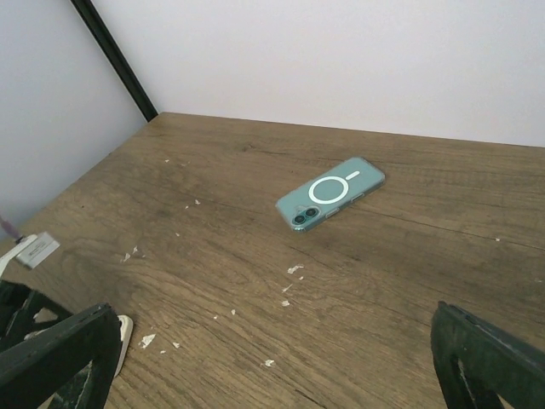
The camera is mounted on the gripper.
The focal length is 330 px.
Input: Which way is the phone case at (x=352, y=179), left or right of the gripper jaws?
Output: Right.
Input: With 60 cm more along my pointing direction, would I still be short of the phone case at (x=352, y=179)?
Output: Nope.
